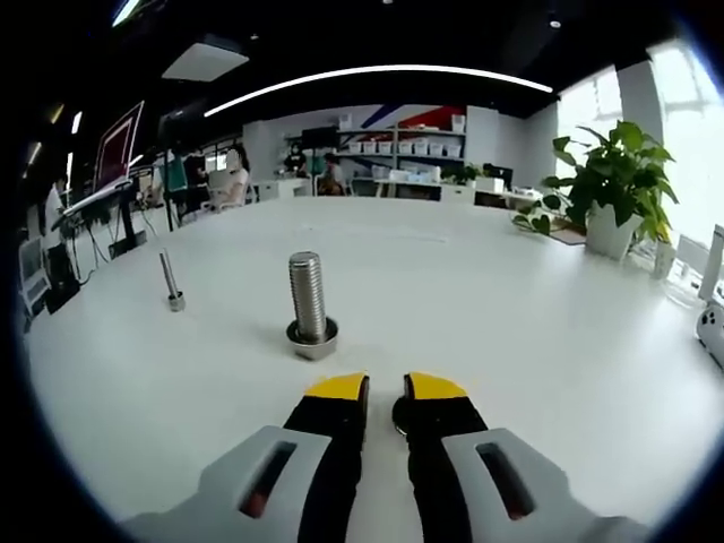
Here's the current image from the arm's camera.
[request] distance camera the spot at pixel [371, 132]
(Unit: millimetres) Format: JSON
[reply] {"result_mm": 4041}
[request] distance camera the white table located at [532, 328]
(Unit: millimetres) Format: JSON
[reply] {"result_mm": 175}
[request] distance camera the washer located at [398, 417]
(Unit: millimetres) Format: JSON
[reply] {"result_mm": 103}
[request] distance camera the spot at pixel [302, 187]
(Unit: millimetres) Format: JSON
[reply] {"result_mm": 3441}
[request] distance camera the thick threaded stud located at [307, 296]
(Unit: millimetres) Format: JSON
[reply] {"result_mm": 133}
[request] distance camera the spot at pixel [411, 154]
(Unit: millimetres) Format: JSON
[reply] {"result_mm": 4055}
